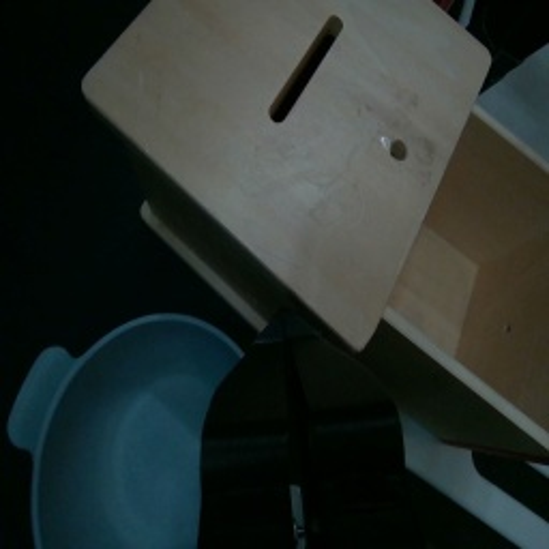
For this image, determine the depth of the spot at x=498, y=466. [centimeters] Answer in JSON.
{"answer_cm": 23.6}
